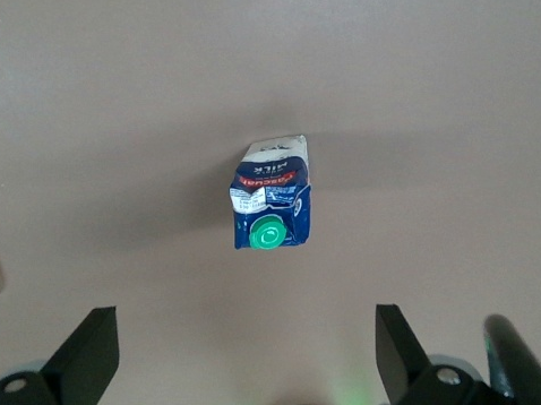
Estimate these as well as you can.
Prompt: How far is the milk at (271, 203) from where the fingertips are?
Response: approx. 235 millimetres

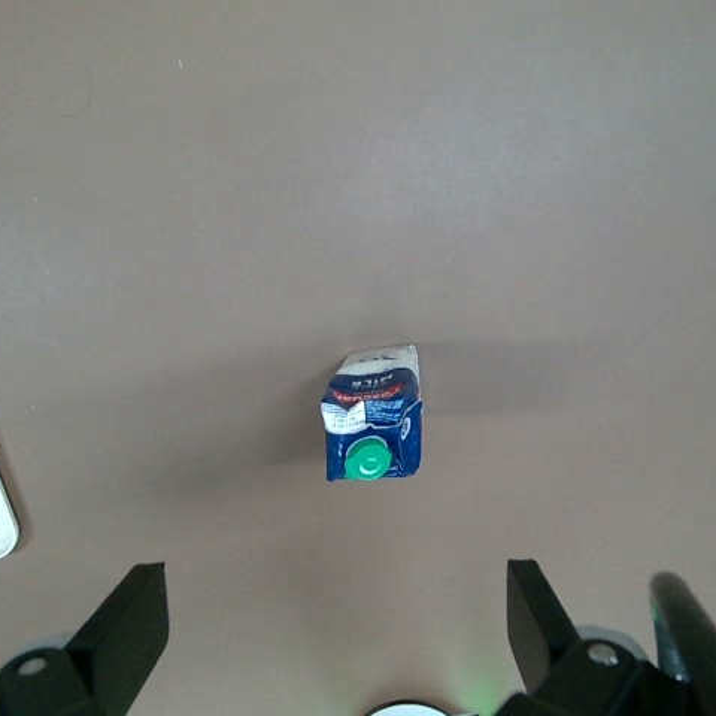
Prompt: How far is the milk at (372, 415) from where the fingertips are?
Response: approx. 257 millimetres

